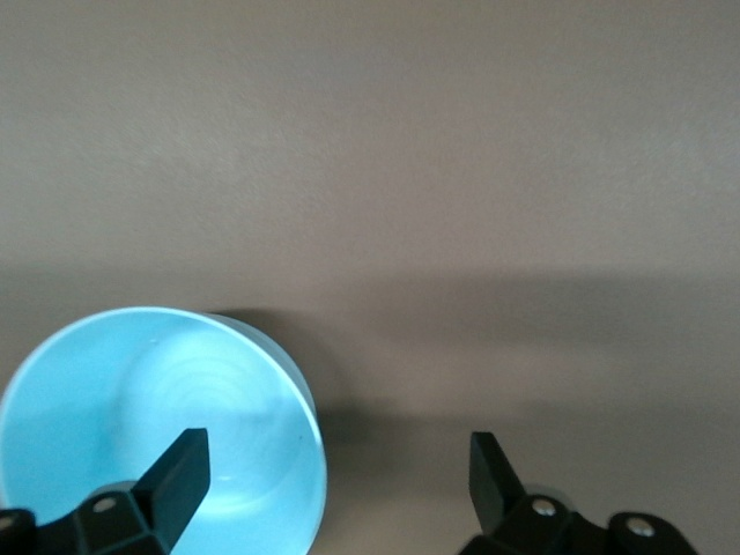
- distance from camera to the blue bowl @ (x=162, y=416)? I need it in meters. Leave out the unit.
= 0.198
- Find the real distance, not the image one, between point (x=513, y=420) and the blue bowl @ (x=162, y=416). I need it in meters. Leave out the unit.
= 0.156
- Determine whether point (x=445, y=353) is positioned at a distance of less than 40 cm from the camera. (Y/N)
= Y
